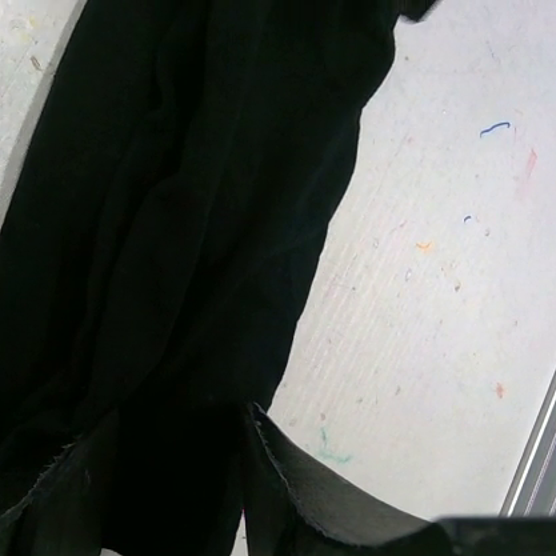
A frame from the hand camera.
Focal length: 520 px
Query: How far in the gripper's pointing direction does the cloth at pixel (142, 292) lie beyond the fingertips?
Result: Approximately 0.02 m.
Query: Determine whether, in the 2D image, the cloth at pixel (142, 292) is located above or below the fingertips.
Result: Above.
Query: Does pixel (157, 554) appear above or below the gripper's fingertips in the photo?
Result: Below.
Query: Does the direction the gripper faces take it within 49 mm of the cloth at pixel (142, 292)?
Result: Yes.
